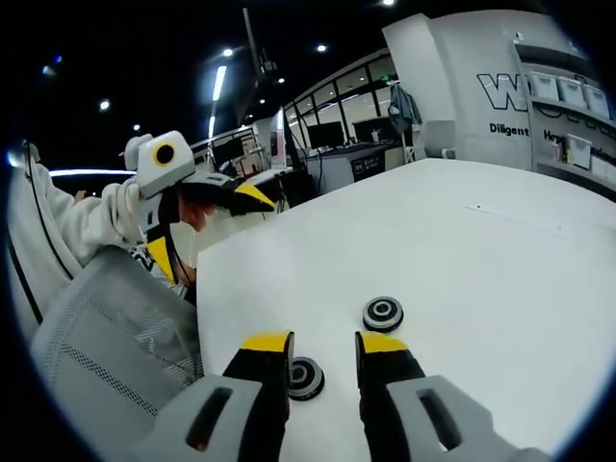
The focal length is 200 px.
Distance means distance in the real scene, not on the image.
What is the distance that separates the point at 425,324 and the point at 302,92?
5.358m

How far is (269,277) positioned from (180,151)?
23.9 cm

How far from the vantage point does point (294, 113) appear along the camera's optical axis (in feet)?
15.540

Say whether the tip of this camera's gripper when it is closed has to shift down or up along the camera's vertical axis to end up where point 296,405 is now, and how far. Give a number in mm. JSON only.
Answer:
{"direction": "down", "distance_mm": 89}

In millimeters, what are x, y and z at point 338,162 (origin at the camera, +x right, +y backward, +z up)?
(220, -2145, 820)

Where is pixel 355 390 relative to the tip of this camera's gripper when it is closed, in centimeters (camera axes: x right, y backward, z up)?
(2.8, -1.3, -7.2)

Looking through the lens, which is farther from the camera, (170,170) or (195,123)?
(195,123)

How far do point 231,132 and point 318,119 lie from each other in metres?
2.417

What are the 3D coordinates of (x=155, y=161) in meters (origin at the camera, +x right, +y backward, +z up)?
(-0.177, -0.157, 0.082)

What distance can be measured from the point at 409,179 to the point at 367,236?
0.412 meters

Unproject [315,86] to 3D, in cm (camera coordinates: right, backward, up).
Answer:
(-7.4, -371.5, 341.1)

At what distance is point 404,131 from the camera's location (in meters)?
2.132

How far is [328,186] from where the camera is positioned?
7.981 ft

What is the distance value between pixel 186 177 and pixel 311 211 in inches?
15.96

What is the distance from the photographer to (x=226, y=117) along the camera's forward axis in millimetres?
4181

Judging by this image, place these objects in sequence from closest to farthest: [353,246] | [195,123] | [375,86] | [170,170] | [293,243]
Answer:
1. [170,170]
2. [353,246]
3. [293,243]
4. [375,86]
5. [195,123]

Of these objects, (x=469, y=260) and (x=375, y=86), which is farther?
(x=375, y=86)

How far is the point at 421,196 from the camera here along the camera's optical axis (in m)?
0.487

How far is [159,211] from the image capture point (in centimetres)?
16.4

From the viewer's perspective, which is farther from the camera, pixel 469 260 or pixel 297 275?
pixel 297 275

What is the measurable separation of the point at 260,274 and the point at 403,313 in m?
0.248

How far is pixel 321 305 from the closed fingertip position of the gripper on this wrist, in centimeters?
12.5

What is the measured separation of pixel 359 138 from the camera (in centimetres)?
302.4

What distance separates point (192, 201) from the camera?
219 millimetres

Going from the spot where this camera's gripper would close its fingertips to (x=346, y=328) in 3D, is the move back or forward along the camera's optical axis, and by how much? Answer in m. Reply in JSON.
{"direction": "forward", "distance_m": 0.081}

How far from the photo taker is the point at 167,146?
0.536 feet

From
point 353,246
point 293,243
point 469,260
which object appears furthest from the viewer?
point 293,243
